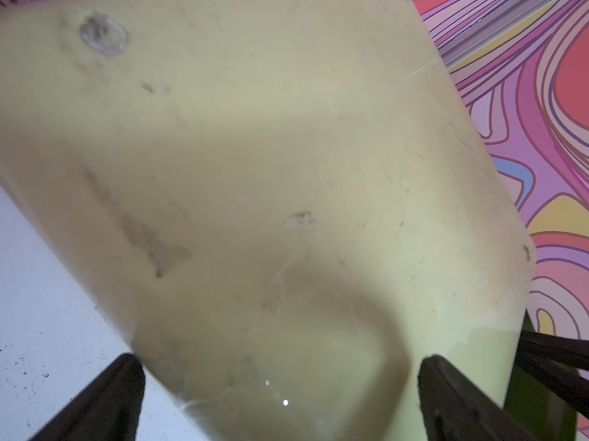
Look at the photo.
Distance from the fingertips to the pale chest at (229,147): 3 in.
